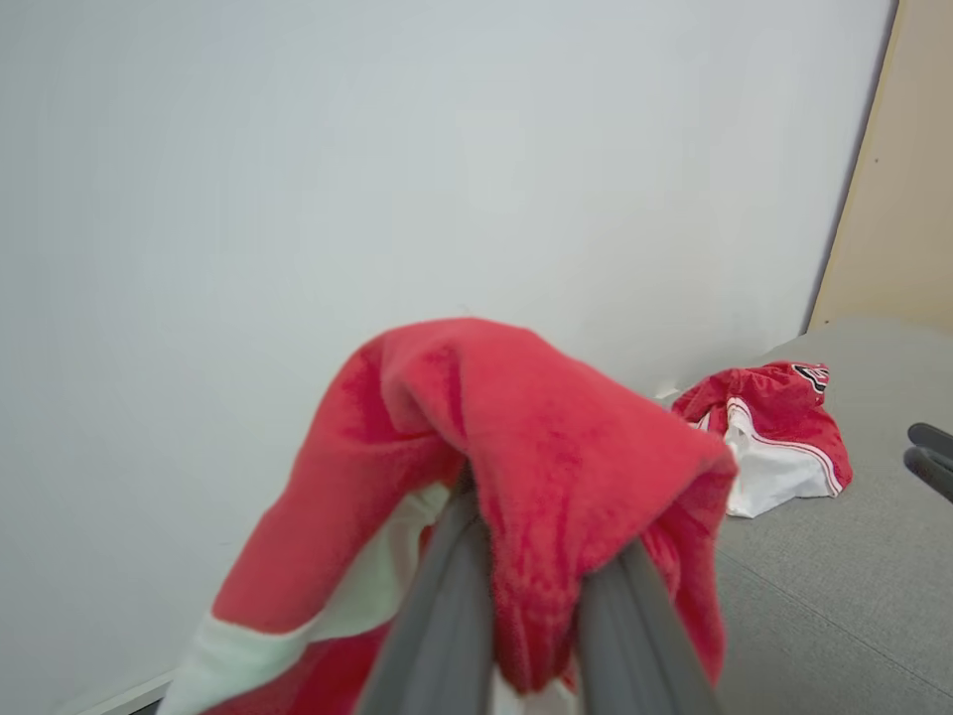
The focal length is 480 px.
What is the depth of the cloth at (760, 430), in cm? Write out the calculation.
Physical size ≈ 14.6 cm
Opposite edges: (744, 368), (779, 504)
Size in the image = sqrt((779 - 744)^2 + (504 - 368)^2) = 140 px
Distance from the camera = focal length * physical size / size in the image = 480 * 14.6 / 140 = 50.1 cm
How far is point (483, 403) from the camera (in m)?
0.080
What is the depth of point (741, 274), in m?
1.188
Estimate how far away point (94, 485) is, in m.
0.458
